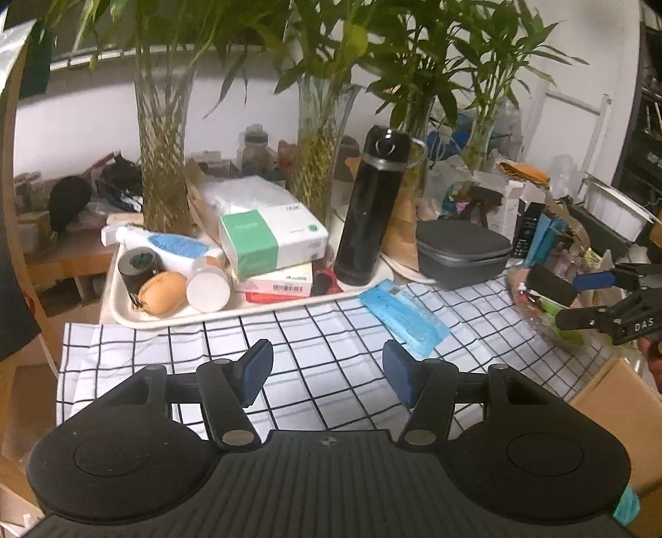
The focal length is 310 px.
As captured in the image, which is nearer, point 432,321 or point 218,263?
point 218,263

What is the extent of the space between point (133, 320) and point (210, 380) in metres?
0.312

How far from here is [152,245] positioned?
39.2 centimetres

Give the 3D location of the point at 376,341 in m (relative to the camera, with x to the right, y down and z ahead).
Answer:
(0.062, 0.085, 0.387)

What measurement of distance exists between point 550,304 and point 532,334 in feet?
0.264

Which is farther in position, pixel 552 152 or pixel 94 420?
pixel 552 152

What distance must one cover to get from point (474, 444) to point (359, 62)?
1.654 feet

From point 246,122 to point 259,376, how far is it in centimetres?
95.0

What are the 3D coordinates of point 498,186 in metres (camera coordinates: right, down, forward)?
(0.390, -0.205, 0.605)

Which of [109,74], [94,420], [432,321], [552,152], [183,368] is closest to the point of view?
[94,420]

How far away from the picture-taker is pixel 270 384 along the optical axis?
0.307 m

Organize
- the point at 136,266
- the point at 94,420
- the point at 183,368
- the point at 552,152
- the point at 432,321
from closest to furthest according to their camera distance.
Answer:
1. the point at 94,420
2. the point at 183,368
3. the point at 136,266
4. the point at 432,321
5. the point at 552,152

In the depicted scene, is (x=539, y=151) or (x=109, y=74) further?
(x=539, y=151)

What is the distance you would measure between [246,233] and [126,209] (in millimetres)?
379

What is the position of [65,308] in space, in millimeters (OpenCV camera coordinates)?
(-676, 85, 570)

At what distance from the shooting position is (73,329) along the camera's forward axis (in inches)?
10.92

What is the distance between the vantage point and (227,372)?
0.327ft

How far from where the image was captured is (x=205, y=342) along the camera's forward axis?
332mm

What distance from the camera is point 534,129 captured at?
3.386ft

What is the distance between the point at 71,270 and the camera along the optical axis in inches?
20.96

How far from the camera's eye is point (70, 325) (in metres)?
0.277

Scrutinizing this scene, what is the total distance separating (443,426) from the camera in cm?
6.3

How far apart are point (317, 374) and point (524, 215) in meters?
0.602
